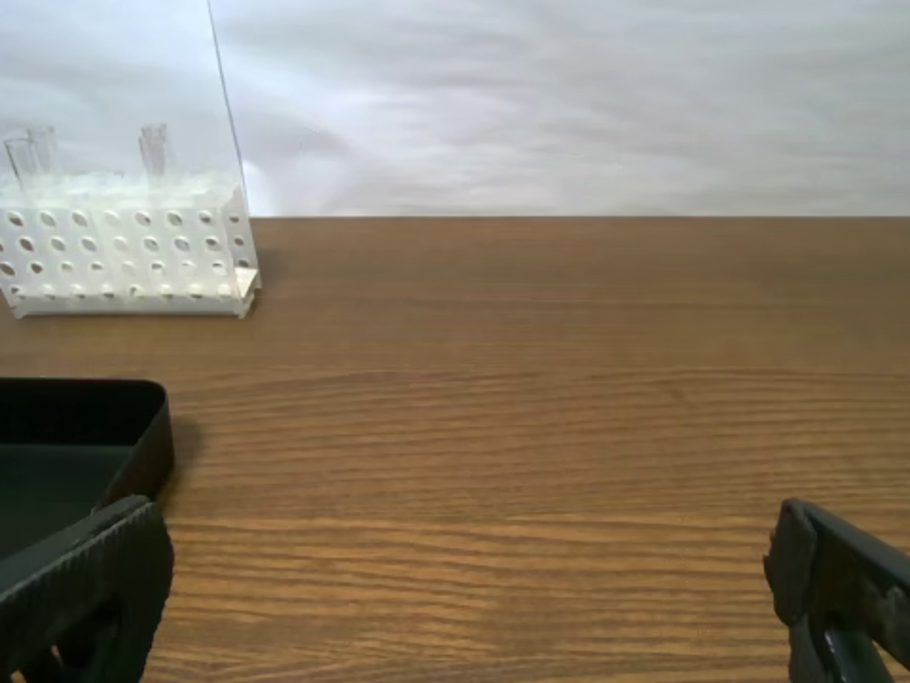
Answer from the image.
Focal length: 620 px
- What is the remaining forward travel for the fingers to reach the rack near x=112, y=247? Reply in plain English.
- Close to 318 mm.
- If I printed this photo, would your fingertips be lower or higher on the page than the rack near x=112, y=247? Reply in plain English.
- The fingertips are lower in the photo.
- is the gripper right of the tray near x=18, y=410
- Yes.
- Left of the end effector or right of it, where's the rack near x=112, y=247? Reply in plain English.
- For the rack near x=112, y=247, it's left.
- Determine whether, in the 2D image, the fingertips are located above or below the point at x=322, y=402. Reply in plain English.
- The fingertips appear below the point at x=322, y=402 in the 2D image.
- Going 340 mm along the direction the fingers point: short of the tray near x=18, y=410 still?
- No.
